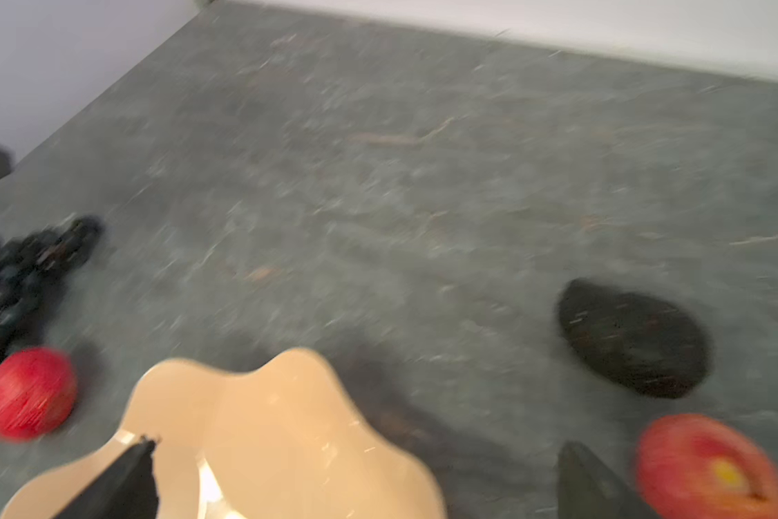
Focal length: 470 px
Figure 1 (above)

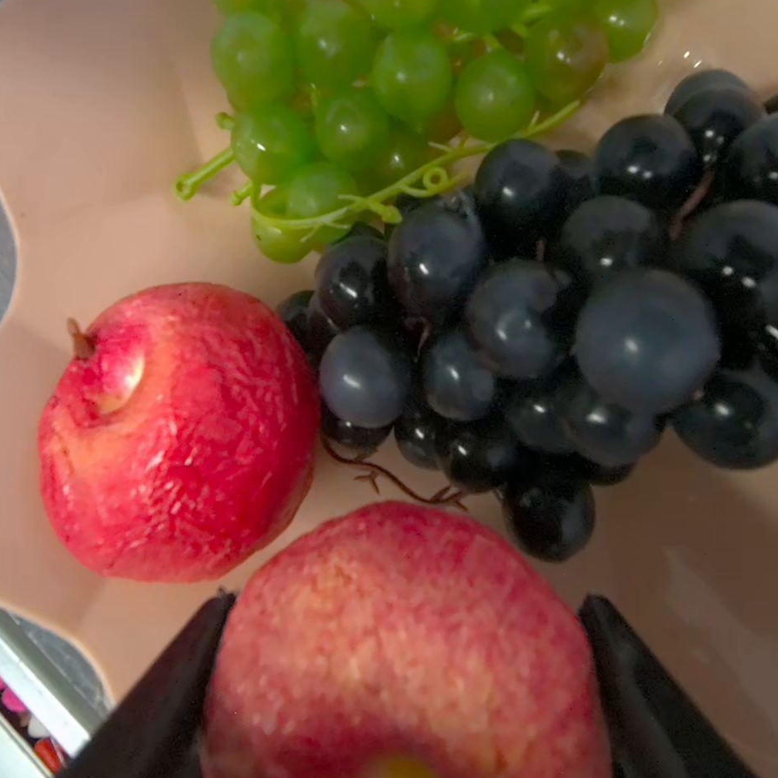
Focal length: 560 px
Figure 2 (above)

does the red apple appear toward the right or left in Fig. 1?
Right.
